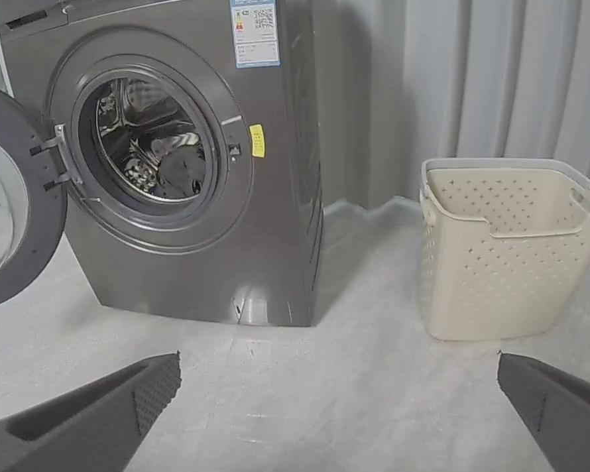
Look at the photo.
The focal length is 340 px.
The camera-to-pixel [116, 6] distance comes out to 440 mm.
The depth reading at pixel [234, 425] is 646 mm.
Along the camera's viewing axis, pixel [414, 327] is 789 mm out.
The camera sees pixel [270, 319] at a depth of 812 mm.
